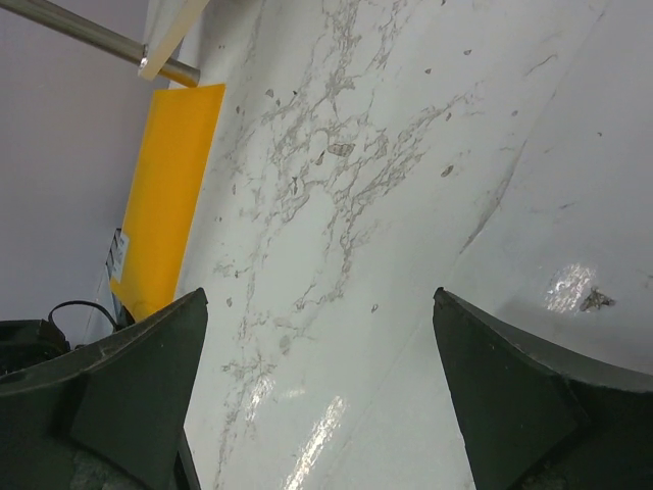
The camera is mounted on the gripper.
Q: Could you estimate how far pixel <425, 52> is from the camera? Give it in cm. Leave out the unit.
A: 21.2
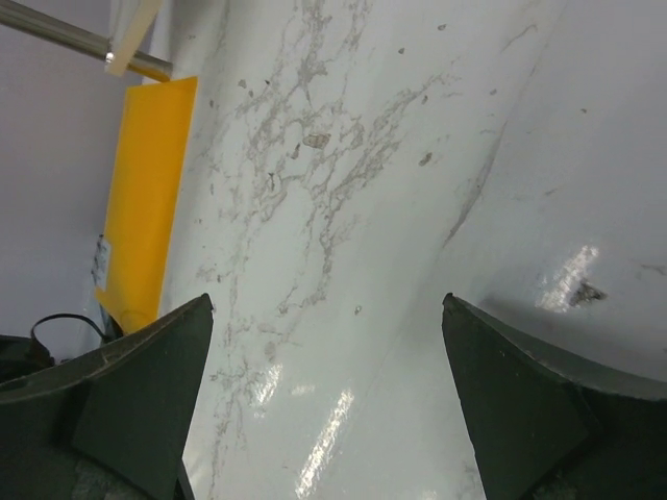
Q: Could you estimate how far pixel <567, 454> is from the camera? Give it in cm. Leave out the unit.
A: 7.1
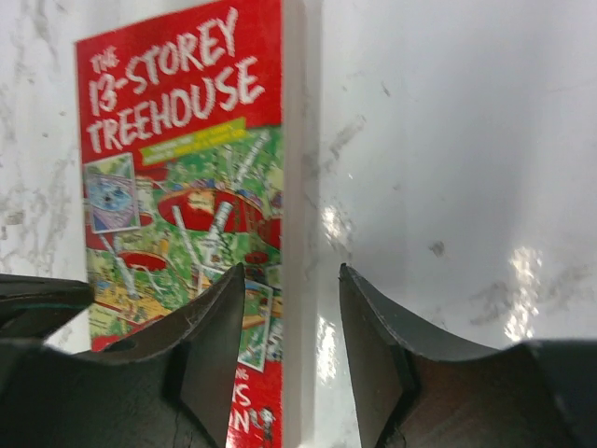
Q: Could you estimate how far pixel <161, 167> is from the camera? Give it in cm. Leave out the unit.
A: 17.0
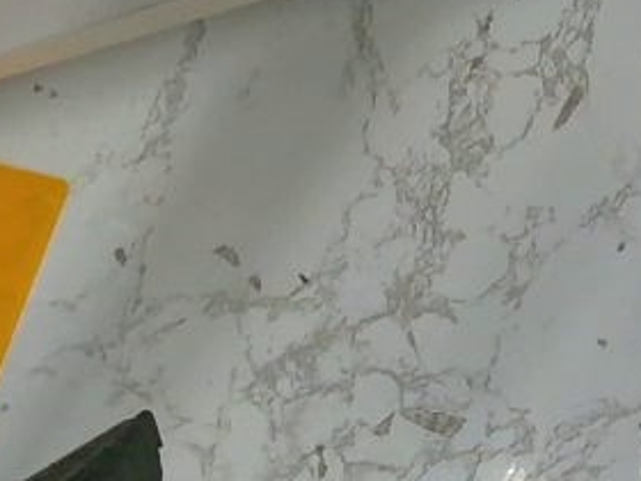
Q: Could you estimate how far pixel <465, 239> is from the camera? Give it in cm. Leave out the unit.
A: 36.1
